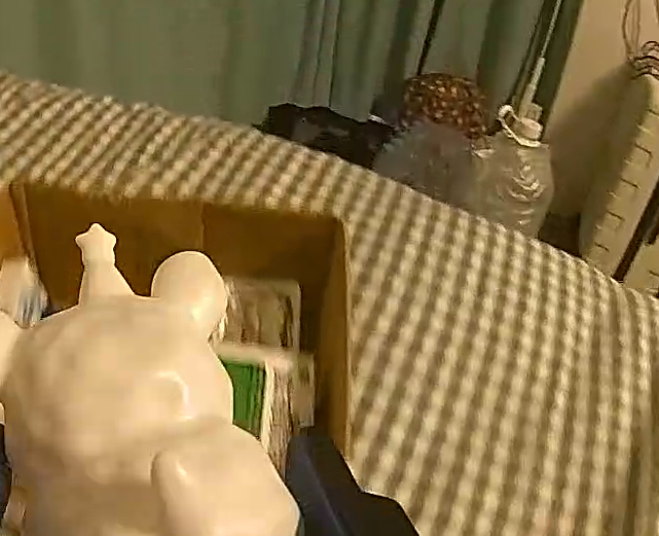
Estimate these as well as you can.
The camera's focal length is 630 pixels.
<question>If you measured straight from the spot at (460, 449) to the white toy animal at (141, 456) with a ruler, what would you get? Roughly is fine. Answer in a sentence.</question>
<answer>From the spot at (460, 449) to the white toy animal at (141, 456) it is 0.35 m.</answer>
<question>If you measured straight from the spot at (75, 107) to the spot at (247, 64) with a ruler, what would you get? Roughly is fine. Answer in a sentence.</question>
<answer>From the spot at (75, 107) to the spot at (247, 64) it is 1.26 m.</answer>
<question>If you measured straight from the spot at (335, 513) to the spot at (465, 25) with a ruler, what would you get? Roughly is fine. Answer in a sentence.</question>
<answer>From the spot at (335, 513) to the spot at (465, 25) it is 2.29 m.</answer>
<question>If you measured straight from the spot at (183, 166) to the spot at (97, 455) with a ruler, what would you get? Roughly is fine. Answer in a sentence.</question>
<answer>From the spot at (183, 166) to the spot at (97, 455) it is 0.50 m.</answer>
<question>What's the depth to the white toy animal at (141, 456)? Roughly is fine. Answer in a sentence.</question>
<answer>From where the picture was taken, the white toy animal at (141, 456) is about 0.09 m away.</answer>
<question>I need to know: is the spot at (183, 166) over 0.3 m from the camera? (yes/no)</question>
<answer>Yes.</answer>
